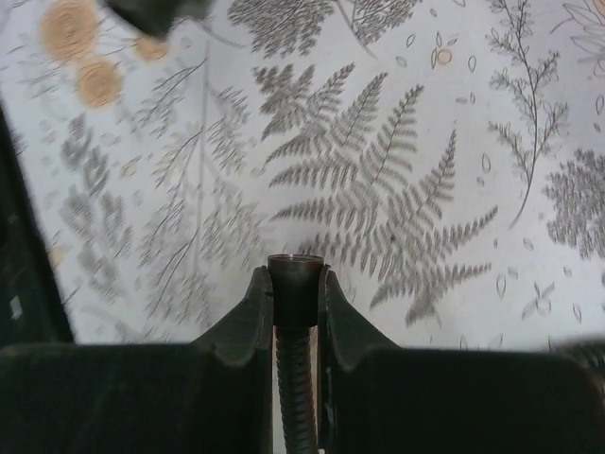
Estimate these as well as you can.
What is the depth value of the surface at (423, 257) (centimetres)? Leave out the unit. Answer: 18.3
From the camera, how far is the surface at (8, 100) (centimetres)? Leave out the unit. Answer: 22.2
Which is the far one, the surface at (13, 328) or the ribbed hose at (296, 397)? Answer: surface at (13, 328)
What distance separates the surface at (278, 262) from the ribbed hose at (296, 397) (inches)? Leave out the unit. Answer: 2.1
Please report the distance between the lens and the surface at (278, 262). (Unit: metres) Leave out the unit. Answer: 0.138
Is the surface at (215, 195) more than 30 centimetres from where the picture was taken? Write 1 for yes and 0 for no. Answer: 0
